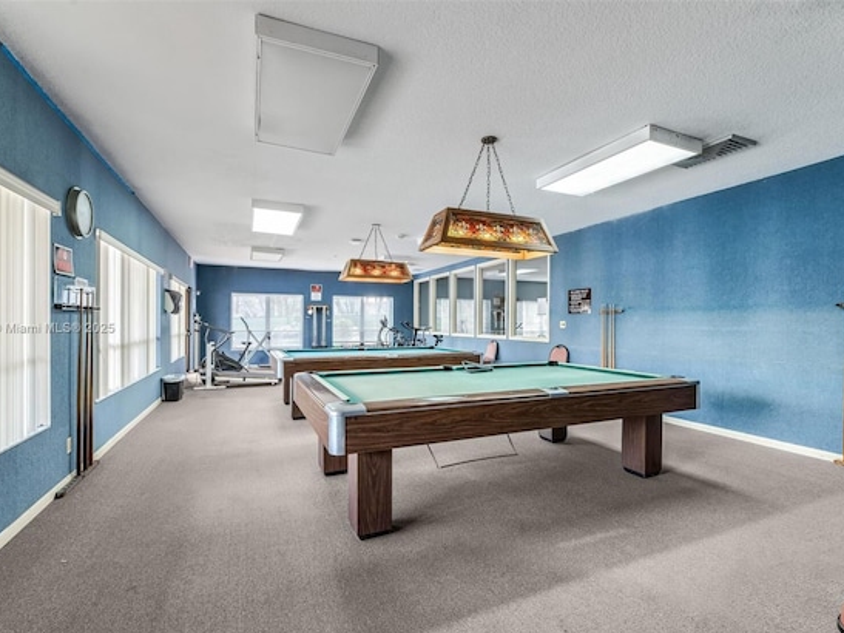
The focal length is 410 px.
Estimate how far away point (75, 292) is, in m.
3.137
